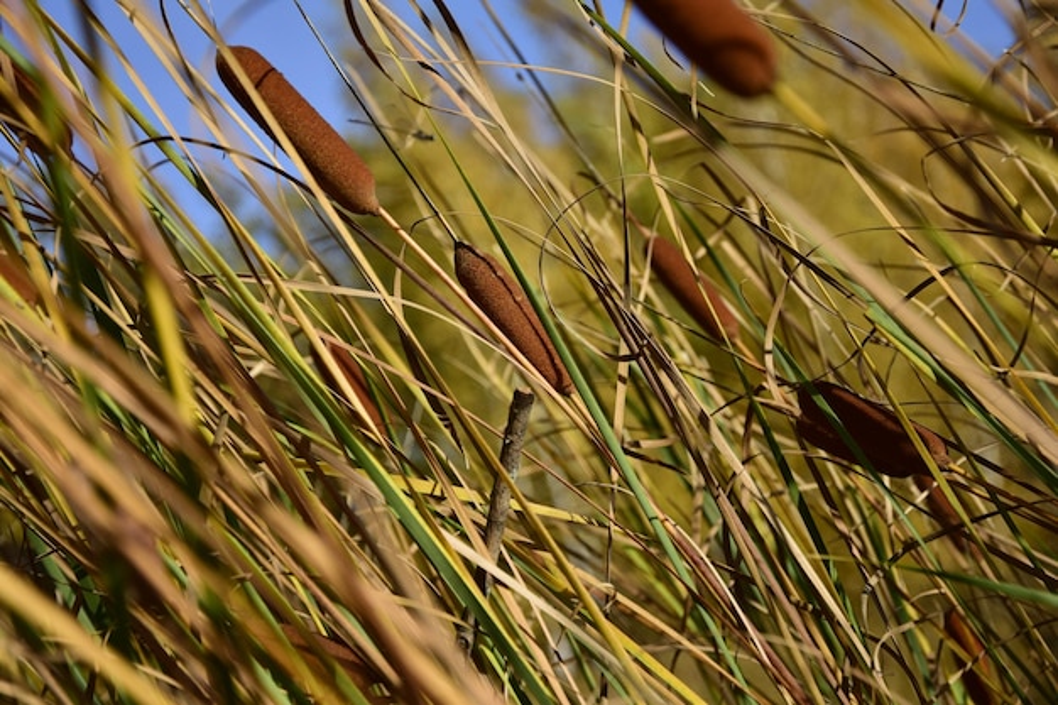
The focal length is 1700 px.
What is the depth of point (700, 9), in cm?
73.8
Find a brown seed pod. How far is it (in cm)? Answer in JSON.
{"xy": [301, 131], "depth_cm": 97.8}
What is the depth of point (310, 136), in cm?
98.1
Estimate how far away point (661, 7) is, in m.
0.74
